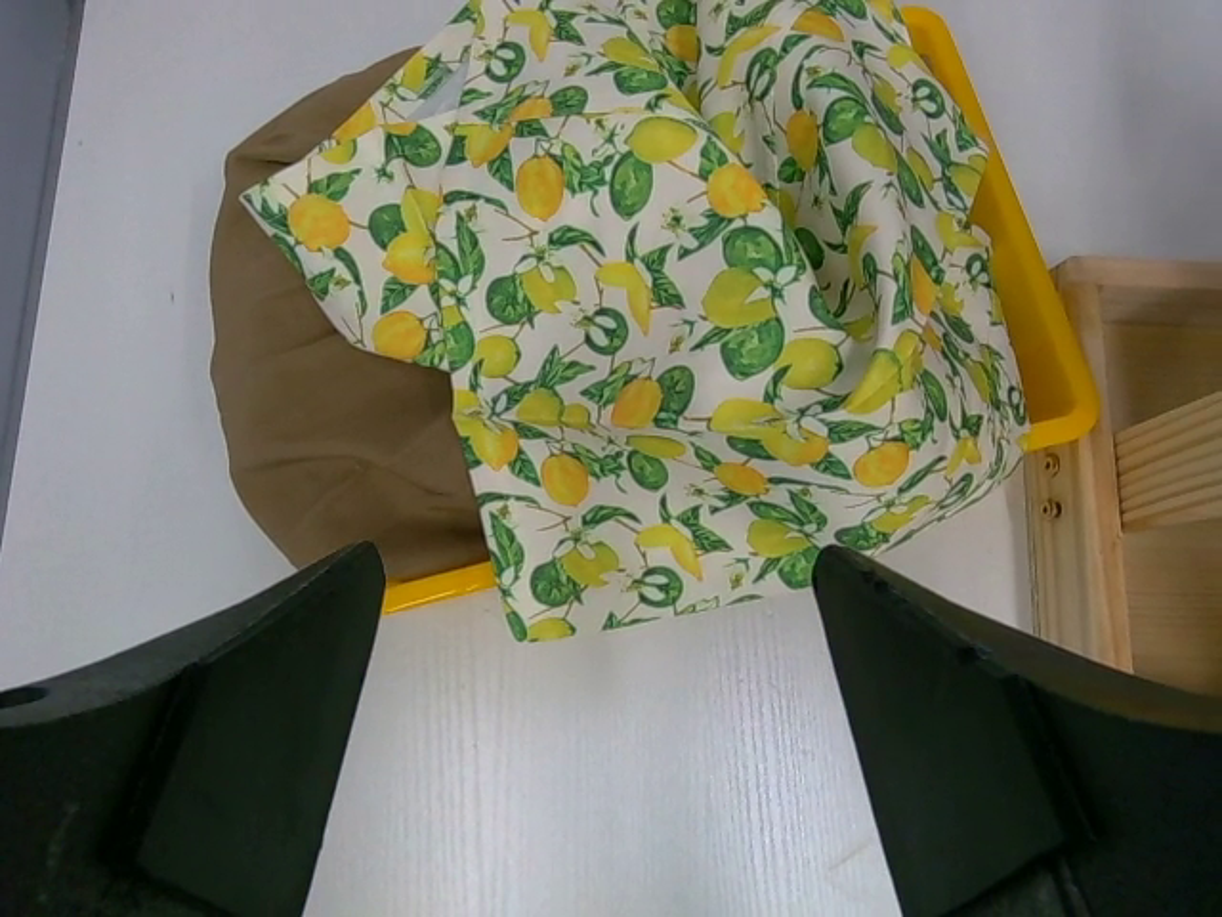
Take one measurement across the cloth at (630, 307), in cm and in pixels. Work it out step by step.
Physical span ≈ 25.1 cm
Opposite edges: (454, 418), (953, 107)
Span in pixels = √((953 − 454)² + (418 − 107)²) = 588 px
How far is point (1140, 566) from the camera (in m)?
0.389
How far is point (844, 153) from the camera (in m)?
0.258
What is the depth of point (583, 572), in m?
0.323
